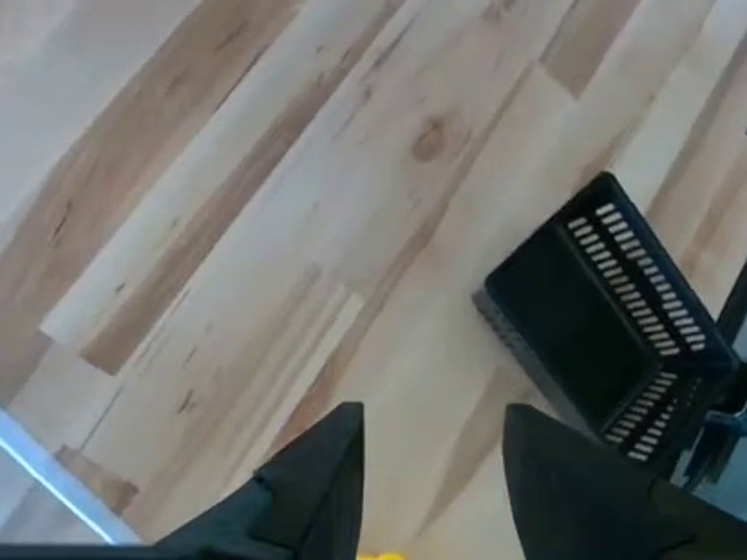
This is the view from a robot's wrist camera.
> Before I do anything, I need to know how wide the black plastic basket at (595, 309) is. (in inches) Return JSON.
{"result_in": 4.3}
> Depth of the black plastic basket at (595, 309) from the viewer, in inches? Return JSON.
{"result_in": 15.8}
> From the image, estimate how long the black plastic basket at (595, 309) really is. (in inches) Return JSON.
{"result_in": 6.5}
